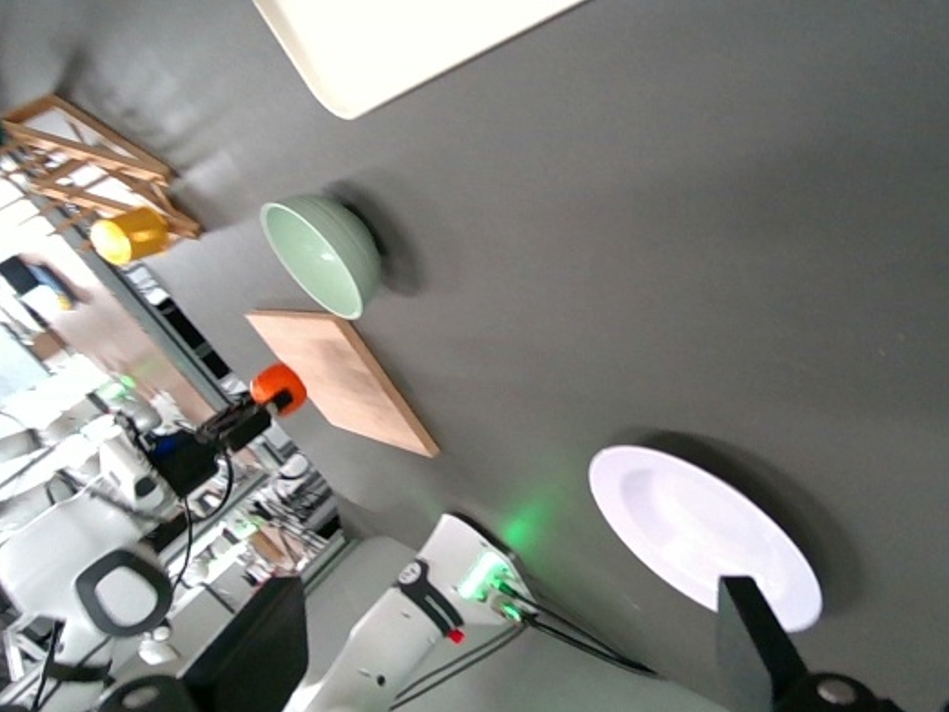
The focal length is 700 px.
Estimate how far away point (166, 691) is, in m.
0.11
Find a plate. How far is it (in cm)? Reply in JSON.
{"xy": [701, 536], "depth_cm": 62.9}
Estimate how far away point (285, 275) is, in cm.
90.1
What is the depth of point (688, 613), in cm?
80.2
